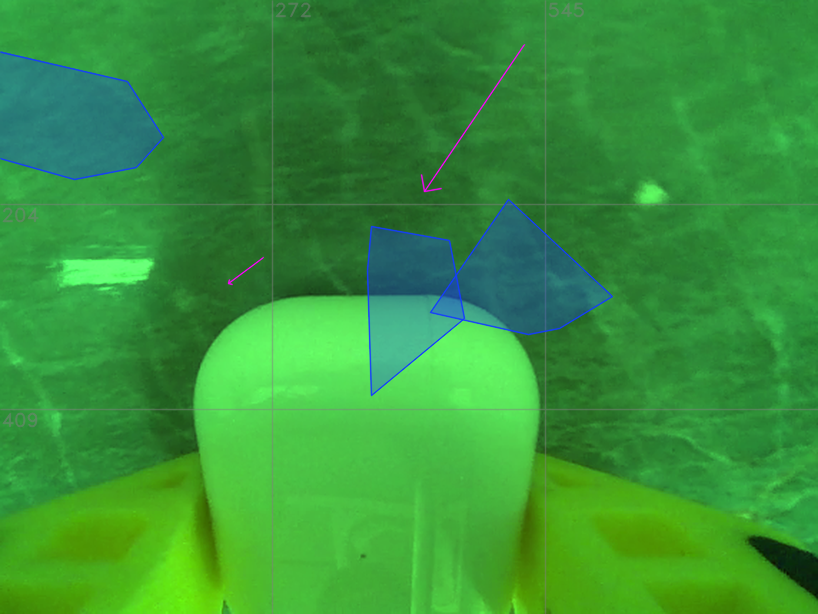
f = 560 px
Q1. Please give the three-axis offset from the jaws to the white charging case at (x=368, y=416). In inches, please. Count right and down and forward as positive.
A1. +0.0, -1.1, -0.7

